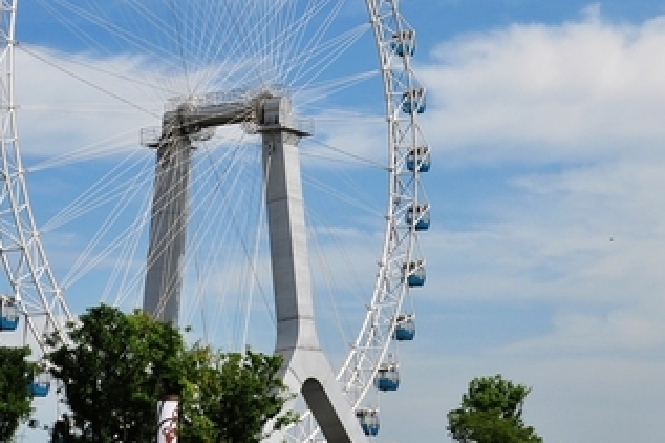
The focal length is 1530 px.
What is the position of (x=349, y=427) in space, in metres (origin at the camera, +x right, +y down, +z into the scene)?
(0.71, 8.57, 64.30)

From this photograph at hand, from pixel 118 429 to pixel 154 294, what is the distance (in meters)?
9.64

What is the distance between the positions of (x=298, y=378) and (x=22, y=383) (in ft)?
34.6

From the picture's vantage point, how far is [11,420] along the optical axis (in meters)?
58.1

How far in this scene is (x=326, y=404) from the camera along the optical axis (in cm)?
6361

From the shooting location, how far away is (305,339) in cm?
6009

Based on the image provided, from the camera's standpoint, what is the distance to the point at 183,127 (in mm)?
53769

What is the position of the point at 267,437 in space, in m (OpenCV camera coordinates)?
(-2.23, 7.41, 53.01)

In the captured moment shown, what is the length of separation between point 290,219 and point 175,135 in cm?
663

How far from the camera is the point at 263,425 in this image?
48.6 m

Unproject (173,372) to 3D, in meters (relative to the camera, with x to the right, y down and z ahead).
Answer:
(-4.87, 4.60, 47.11)

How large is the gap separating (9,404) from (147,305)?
254 inches

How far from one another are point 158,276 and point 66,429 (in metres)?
9.22

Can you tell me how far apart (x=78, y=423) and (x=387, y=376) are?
2064cm

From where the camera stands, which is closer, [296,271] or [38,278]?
[38,278]

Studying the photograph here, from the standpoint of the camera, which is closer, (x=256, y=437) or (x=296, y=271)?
(x=256, y=437)

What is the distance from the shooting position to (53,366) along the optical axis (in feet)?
158

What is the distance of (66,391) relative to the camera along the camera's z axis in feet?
157

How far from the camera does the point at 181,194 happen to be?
54.7 m

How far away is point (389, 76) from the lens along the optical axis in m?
64.8
